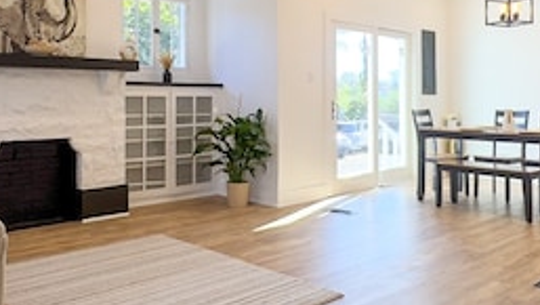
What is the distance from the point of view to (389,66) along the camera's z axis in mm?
7145

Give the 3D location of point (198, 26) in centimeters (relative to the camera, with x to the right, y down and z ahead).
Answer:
(-86, -155, 642)

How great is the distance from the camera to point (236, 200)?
5.83 m

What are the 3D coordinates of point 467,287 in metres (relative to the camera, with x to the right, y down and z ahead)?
(1.17, 0.77, 3.33)

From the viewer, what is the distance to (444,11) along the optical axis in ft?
25.8

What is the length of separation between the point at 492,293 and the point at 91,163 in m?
3.59

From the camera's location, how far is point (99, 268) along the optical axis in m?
3.70

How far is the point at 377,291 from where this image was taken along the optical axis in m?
3.30

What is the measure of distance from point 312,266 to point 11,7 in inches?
131

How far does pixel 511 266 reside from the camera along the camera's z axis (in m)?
3.70

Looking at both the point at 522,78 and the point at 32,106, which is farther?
the point at 522,78

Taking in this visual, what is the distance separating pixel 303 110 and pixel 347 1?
59.8 inches

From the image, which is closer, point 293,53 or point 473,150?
point 293,53

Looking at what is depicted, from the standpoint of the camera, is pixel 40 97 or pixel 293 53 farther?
pixel 293 53

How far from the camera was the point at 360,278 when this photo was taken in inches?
138

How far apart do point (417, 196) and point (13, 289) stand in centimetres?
424

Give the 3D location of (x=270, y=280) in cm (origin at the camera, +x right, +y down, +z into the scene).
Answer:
(0, 75, 343)

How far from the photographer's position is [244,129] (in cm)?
574

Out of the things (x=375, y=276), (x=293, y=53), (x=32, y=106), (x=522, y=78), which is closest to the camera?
(x=375, y=276)

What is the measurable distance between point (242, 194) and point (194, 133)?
94cm

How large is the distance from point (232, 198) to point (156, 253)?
1.87 m

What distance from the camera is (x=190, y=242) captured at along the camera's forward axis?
4335 millimetres

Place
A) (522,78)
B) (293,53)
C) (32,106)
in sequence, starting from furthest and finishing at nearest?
(522,78) → (293,53) → (32,106)
